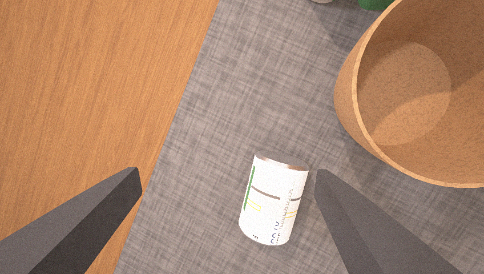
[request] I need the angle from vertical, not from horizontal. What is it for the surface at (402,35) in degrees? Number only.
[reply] 10
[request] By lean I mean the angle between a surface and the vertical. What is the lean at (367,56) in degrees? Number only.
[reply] 90
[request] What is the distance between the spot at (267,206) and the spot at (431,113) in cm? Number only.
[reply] 24.6
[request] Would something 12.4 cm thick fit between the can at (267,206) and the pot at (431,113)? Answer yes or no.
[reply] no
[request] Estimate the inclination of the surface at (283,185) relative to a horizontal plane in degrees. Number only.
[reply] 12
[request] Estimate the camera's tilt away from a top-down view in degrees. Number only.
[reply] 12
